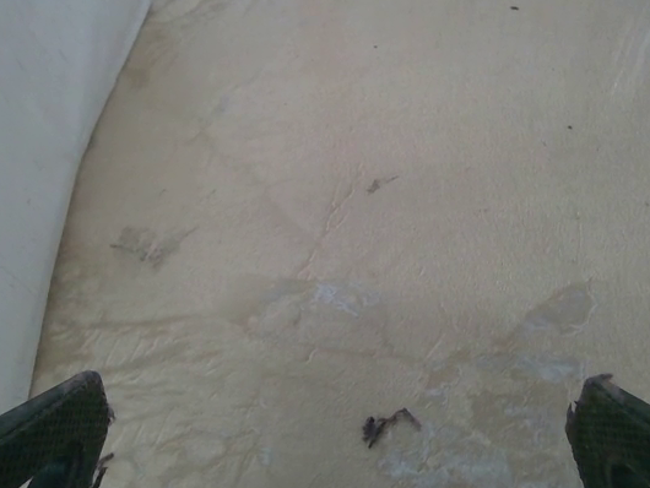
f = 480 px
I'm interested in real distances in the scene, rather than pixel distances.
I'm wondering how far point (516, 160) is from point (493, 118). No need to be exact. About 3 cm
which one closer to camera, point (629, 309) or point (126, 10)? Point (629, 309)
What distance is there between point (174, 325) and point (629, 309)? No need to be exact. About 16 cm
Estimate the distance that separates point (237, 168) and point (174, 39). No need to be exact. About 13 cm
